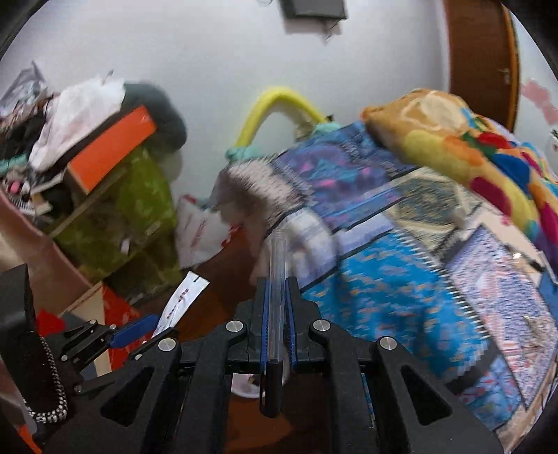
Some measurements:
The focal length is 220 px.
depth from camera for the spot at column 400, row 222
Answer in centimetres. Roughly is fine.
32cm, roughly.
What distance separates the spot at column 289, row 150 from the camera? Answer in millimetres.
It's 488mm away.
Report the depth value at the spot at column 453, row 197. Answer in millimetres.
That's 329mm.
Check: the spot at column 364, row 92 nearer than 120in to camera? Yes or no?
Yes.
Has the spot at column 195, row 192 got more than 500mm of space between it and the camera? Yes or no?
Yes.
